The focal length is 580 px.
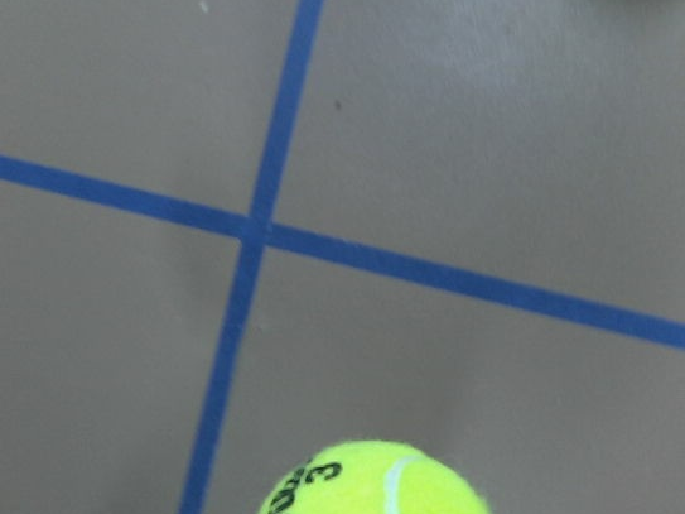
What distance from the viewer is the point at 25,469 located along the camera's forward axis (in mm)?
245

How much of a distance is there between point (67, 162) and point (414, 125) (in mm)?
147

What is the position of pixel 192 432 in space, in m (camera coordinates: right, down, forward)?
(-0.063, 0.074, 0.243)

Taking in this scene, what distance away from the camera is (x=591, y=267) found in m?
0.237

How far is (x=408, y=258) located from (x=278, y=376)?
7.3 cm

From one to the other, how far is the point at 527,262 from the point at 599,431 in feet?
0.242

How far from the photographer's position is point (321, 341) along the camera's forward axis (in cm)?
24.1

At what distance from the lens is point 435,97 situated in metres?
0.239

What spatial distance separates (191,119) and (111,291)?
80 millimetres

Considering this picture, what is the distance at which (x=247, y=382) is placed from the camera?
9.52 inches

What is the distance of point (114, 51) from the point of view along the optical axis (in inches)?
9.55

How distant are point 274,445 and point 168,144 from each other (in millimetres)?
133

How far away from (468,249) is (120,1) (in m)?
0.179

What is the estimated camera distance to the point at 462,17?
238mm

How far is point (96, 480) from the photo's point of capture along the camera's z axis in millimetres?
244

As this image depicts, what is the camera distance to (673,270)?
23.7cm

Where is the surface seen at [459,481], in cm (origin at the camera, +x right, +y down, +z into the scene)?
(2.9, 5.6, 14.6)

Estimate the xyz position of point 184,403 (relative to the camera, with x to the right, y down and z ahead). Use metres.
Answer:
(-0.066, 0.062, 0.243)
